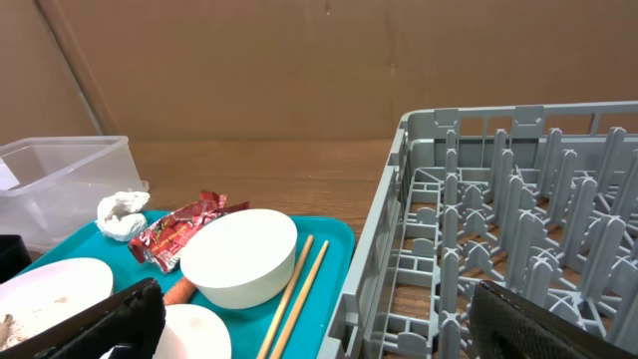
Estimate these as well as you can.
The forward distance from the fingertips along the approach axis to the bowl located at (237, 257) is 19.3 centimetres.
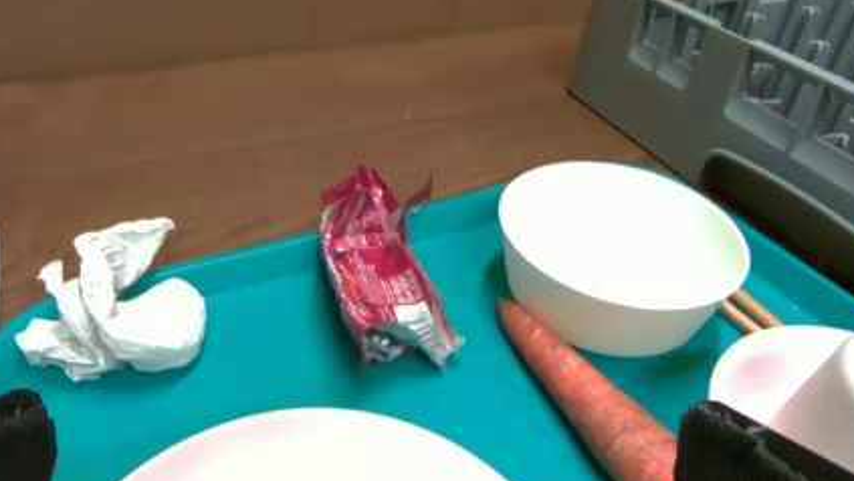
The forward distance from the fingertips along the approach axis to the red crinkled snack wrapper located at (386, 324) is 16.6 centimetres.
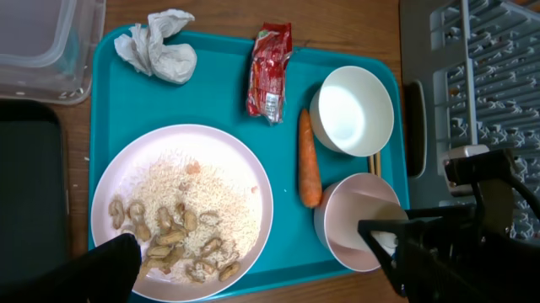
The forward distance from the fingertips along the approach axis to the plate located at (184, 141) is 20.9 centimetres.
